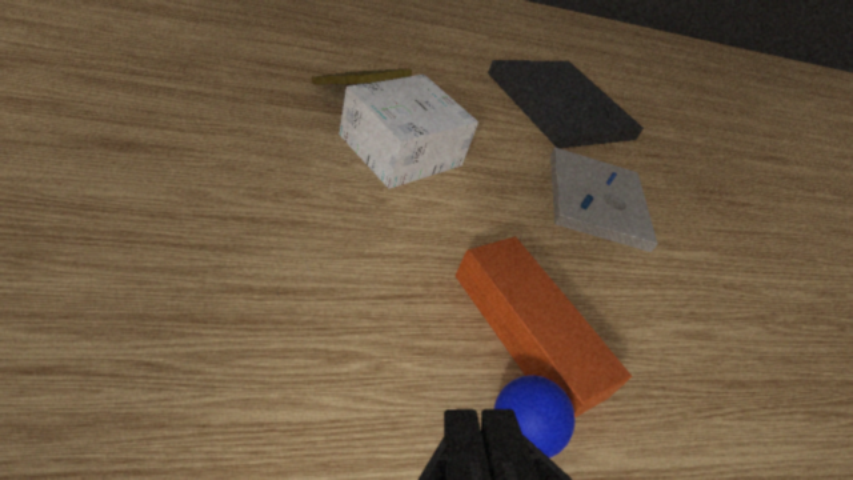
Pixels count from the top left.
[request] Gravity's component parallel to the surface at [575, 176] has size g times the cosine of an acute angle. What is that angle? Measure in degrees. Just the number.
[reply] 90
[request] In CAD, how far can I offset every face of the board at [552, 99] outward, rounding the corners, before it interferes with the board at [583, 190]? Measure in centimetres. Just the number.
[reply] 1.6
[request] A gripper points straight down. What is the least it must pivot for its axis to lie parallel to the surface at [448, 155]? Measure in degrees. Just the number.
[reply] 0
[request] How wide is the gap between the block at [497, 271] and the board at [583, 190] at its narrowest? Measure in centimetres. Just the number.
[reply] 7.7
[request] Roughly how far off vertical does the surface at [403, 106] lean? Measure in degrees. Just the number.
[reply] 90
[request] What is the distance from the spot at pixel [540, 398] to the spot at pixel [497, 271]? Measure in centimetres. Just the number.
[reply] 9.4
